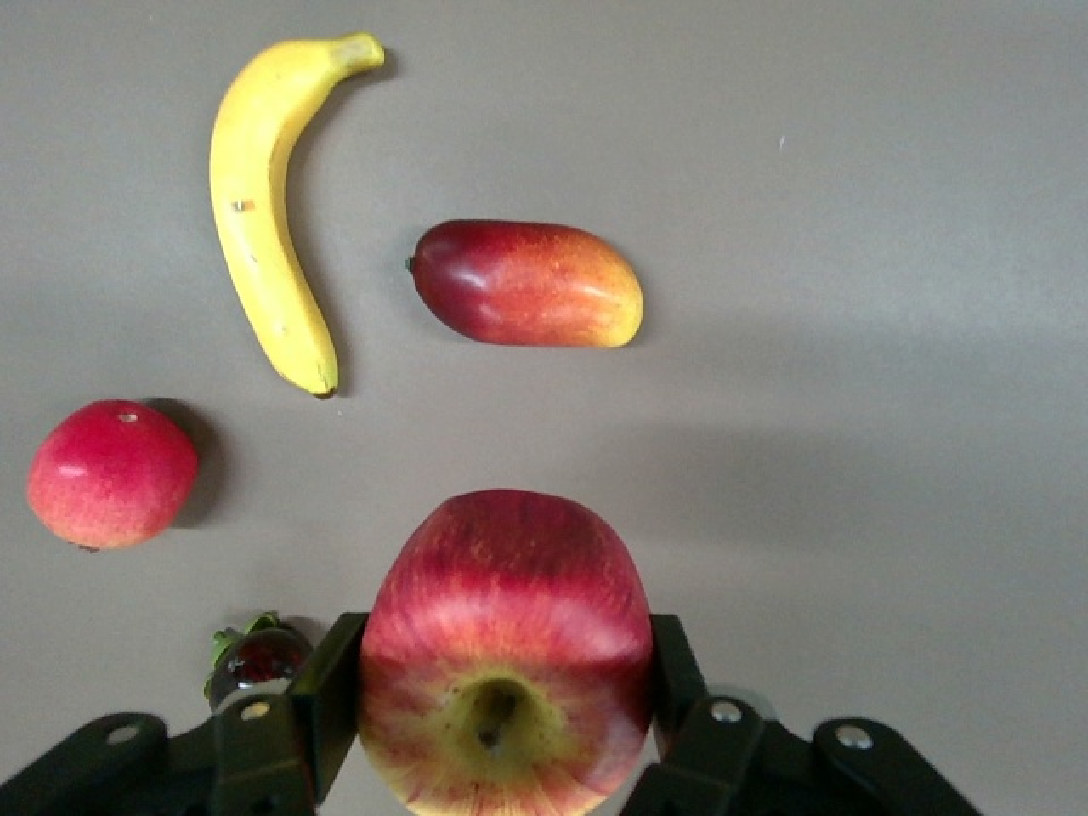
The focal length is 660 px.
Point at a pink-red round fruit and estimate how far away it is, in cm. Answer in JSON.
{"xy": [111, 475], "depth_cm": 33.3}
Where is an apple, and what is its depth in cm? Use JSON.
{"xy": [505, 672], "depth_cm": 13.2}
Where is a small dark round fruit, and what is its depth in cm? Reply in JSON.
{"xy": [260, 657], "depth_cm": 37.8}
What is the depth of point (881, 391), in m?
0.39
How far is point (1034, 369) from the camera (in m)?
0.38
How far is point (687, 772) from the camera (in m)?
0.09
